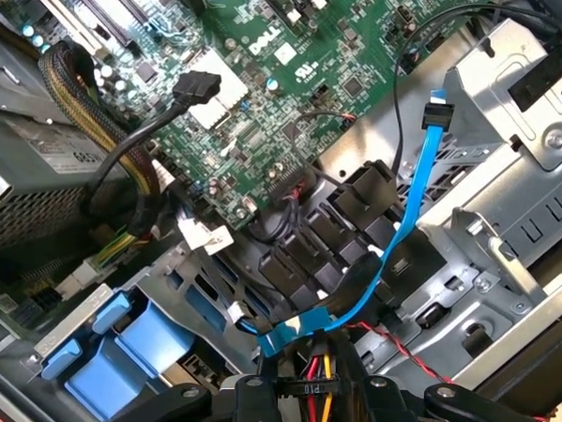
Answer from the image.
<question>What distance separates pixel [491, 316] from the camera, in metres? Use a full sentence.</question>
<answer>From the lens, pixel [491, 316] is about 0.182 metres away.</answer>
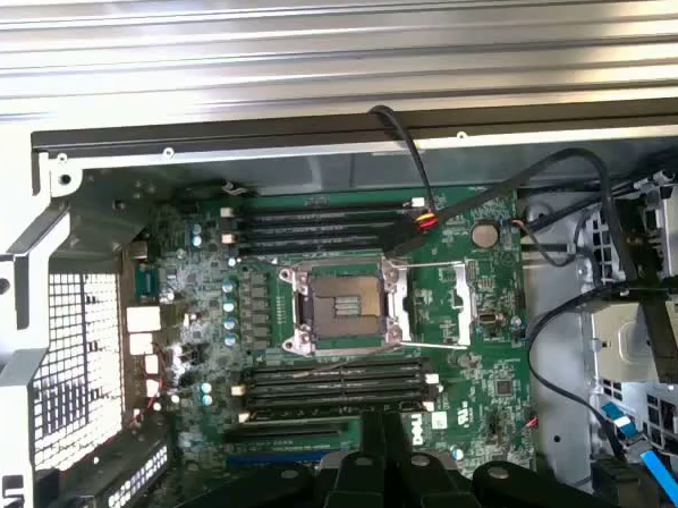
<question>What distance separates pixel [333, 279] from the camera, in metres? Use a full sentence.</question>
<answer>From the lens, pixel [333, 279] is about 0.357 metres away.</answer>
